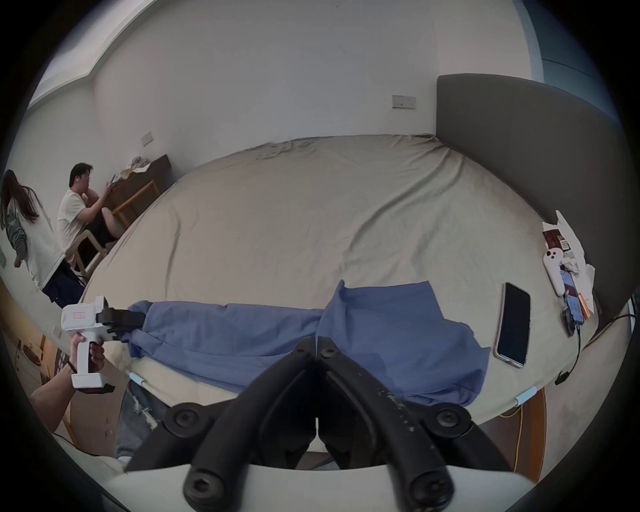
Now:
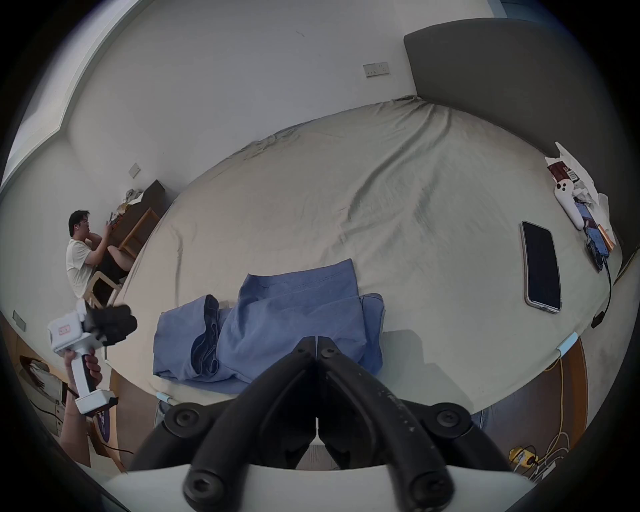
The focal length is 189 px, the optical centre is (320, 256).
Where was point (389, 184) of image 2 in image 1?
[393, 223]
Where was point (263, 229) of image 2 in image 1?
[266, 238]
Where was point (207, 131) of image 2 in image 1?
[227, 120]
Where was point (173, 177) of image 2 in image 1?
[182, 156]
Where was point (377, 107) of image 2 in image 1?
[395, 139]
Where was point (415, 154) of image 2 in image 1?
[422, 198]
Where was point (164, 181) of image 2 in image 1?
[172, 158]
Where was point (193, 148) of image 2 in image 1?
[210, 133]
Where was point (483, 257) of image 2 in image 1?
[463, 308]
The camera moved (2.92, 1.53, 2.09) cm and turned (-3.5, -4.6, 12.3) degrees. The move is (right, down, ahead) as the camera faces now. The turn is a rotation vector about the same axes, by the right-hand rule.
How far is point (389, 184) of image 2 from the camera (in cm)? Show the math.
Same point in image 1: (393, 223)
Lens distortion: too large to triangulate
Estimated depth ≈ 36.5 cm
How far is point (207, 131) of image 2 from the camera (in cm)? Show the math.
Same point in image 1: (227, 120)
Lens distortion: too large to triangulate
Estimated depth ≈ 103.9 cm
